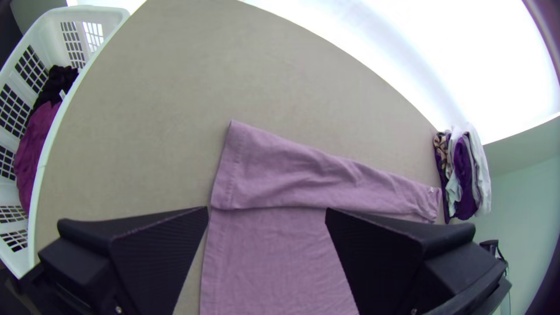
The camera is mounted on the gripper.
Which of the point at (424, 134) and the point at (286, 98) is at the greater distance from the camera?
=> the point at (424, 134)
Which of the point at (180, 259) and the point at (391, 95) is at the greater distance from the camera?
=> the point at (391, 95)
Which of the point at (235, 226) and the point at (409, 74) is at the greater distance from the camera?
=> the point at (409, 74)
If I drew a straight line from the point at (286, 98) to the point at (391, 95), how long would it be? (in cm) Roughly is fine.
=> 35 centimeters
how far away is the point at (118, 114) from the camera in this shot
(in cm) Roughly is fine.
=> 21 centimeters
